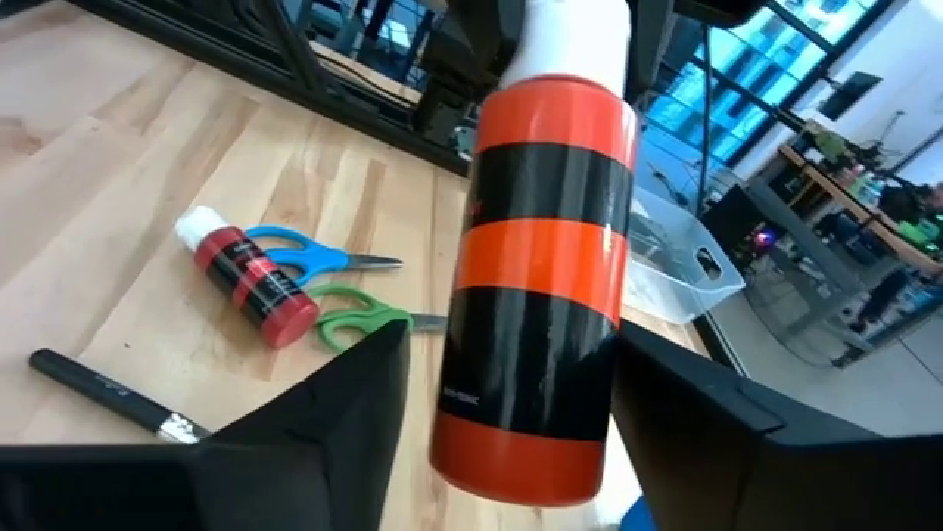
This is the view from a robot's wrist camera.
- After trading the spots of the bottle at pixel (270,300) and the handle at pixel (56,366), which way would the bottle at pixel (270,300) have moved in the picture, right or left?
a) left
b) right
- a
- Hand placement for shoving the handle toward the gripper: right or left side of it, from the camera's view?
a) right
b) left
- b
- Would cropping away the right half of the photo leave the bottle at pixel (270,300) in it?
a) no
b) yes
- b
